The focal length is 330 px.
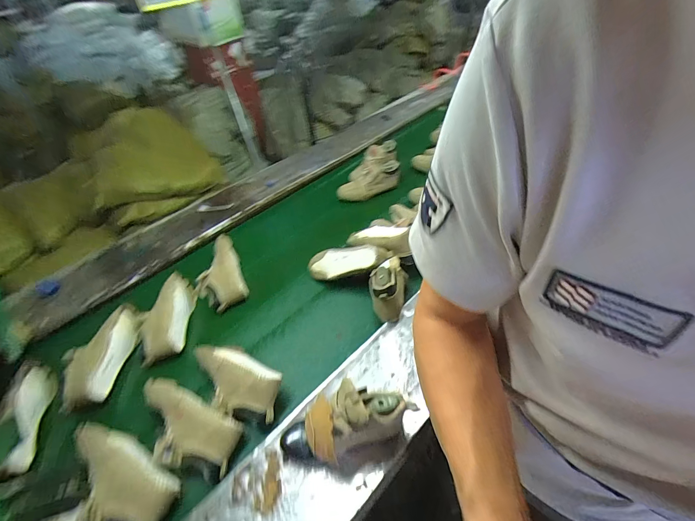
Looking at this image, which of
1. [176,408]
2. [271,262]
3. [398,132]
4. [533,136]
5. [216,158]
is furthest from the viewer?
[216,158]

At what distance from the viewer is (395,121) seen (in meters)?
1.702

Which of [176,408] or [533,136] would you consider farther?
[176,408]

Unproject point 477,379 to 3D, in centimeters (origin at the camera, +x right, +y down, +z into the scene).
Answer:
(12.8, 11.7, 32.0)

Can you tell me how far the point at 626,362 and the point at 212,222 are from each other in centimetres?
136.9

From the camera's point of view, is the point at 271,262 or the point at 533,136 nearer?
the point at 533,136

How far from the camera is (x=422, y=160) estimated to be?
4.861 ft

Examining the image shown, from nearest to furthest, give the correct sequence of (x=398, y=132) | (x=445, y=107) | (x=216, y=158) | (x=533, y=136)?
(x=533, y=136)
(x=398, y=132)
(x=445, y=107)
(x=216, y=158)

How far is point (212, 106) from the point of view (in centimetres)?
214.7

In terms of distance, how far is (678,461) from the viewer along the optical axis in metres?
0.224

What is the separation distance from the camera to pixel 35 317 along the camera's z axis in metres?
0.968

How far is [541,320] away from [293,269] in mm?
1198

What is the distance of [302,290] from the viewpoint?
1076 millimetres

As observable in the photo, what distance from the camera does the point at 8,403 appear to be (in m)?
0.795

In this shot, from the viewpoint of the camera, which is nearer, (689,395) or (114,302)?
(689,395)

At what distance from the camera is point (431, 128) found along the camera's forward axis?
1757 millimetres

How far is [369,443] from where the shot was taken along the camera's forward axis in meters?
0.689

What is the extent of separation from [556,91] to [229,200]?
144.2 centimetres

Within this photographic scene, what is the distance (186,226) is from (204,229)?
0.064m

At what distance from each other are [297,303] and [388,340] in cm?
34.0

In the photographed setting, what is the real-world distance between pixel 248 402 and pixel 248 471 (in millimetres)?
134

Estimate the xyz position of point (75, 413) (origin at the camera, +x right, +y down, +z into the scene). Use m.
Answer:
(-0.671, 0.378, 0.802)

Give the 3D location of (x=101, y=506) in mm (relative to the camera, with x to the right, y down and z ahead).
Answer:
(-473, 474, 626)
